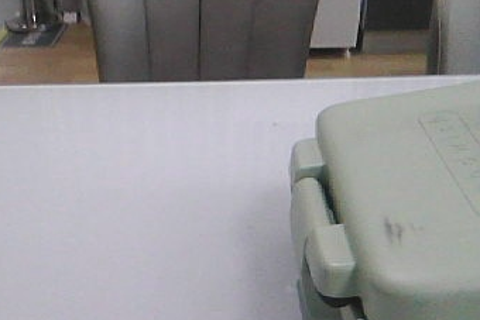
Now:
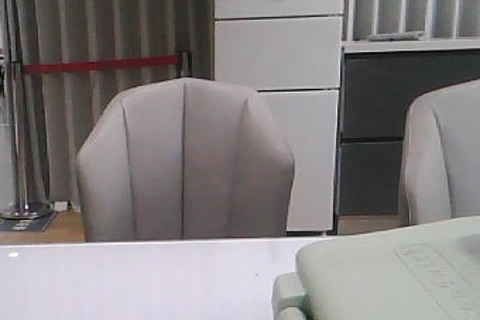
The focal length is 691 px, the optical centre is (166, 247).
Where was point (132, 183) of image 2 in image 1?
[145, 3]
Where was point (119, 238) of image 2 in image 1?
[132, 65]
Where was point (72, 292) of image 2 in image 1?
[87, 142]
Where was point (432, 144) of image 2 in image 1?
out of view
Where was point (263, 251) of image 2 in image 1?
[282, 96]
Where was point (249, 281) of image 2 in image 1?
[267, 130]
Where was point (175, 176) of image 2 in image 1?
out of view
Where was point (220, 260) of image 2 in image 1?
[238, 104]
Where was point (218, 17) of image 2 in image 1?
out of view
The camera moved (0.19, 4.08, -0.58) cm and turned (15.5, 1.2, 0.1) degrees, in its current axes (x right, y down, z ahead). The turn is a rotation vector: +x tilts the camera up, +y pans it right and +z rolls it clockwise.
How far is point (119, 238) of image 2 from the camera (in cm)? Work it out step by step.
Same point in image 1: (132, 65)
Lens distortion: small
Without the rotation = (132, 65) rotated by (-15.5, -1.2, -0.1) degrees = (119, 256)
Shift in y = 256 − 238 = 18 px
Pixels from centre = 256 − 247 = 9 px
Depth = (focal length × move down − pixels from centre × move ahead) / shift = (691 × 4.08 − 9 × (-0.58)) / 18 = (2819.28 − (-5.22)) / 18 = 2824.5 / 18 = 156.9 cm
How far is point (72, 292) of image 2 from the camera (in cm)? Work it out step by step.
Same point in image 1: (87, 142)
Lens distortion: small
Without the rotation = (87, 142) rotated by (-15.5, -1.2, -0.1) degrees = (73, 330)
Shift in y = 330 − 292 = 38 px
Pixels from centre = 330 − 247 = 83 px
Depth = (focal length × move down − pixels from centre × move ahead) / shift = (691 × 4.08 − 83 × (-0.58)) / 38 = (2819.28 − (-48.14)) / 38 = 2867.42 / 38 = 75.5 cm
